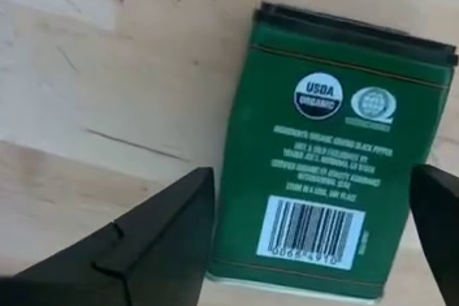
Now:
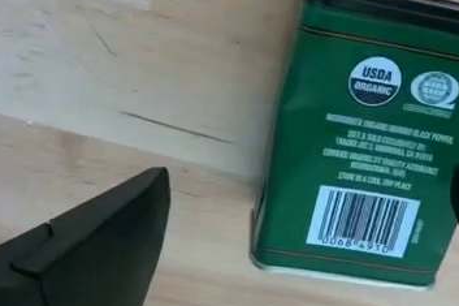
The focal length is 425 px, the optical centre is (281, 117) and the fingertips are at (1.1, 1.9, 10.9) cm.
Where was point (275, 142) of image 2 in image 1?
[225, 154]
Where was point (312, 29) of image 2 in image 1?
[260, 46]
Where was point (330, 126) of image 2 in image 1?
[277, 138]
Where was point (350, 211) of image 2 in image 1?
[298, 222]
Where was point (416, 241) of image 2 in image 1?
[363, 253]
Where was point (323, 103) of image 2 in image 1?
[270, 116]
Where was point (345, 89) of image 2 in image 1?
[291, 102]
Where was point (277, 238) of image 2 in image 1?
[229, 250]
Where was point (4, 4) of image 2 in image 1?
out of view
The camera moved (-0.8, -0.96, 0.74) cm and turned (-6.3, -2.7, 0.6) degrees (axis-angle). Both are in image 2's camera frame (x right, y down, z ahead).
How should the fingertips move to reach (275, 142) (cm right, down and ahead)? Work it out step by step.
Match in image 1: (225, 154)
Lens distortion: small
Corrected for the turn = (225, 154) rotated by (6.3, 2.7, -0.6) degrees = (246, 108)
Disparity in y = 108 - 142 = -34 px
Pixels from centre = 108 - 117 = -9 px
Depth = (focal length * move down - pixels from centre * move ahead) / disparity = (425 * (-0.96) - (-9) * 0.74) / (-34) = (-408 - (-6.66)) / (-34) = -401.34 / (-34) = 11.8 cm
Right of the camera = (x - centre x) * depth / focal length = (275 - 281) * 11.8 / 425 = -0.2 cm
Down from the camera = (y - centre y) * depth / focal length = (142 - 117) * 11.8 / 425 = 0.7 cm
From the fingertips = (right, down, depth) - fingertips = (-0.2, 0.7, 11.8) - (1.1, 1.9, 10.9) = (-1.3, -1.2, 0.9) cm
Is that point where the fingertips would close? maybe
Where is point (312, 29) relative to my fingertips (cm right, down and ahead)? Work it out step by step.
Match in image 1: (260, 46)
Lens distortion: small
Corrected for the turn = (260, 46) rotated by (6.3, 2.7, -0.6) degrees = (279, -3)
Disparity in x = 279 - 312 = -33 px
Pixels from centre = 279 - 281 = -2 px
Depth = (focal length * move right - pixels from centre * move ahead) / disparity = (425 * (-0.8) - (-2) * 0.74) / (-33) = (-340 - (-1.48)) / (-33) = -338.52 / (-33) = 10.3 cm
Right of the camera = (x - centre x) * depth / focal length = (312 - 281) * 10.3 / 425 = 0.8 cm
Down from the camera = (y - centre y) * depth / focal length = (29 - 117) * 10.3 / 425 = -2.1 cm
From the fingertips = (right, down, depth) - fingertips = (0.8, -2.1, 10.3) - (1.1, 1.9, 10.9) = (-0.3, -4.0, -0.6) cm
Is that point where the fingertips would close? no
